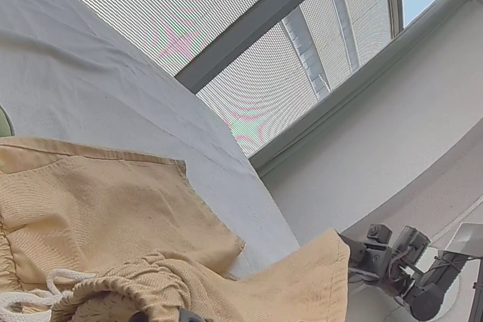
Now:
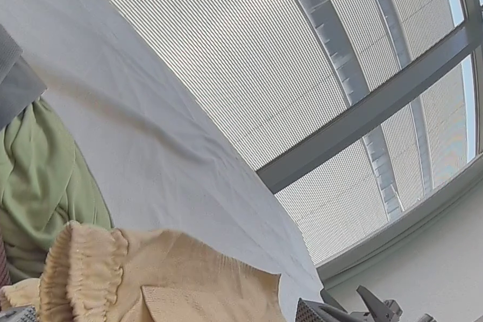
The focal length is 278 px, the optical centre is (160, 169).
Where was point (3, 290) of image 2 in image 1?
out of view
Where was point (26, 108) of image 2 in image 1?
out of view
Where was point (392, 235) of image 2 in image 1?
[316, 118]
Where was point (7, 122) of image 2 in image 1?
out of view
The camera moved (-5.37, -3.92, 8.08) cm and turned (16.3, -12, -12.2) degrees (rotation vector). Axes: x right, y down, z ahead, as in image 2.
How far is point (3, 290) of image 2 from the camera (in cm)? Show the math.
Match in image 1: out of view, so can't triangulate
Estimated depth ≈ 11.8 cm
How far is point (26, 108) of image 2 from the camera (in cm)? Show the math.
Match in image 1: out of view, so can't triangulate
Estimated depth ≈ 17.4 cm
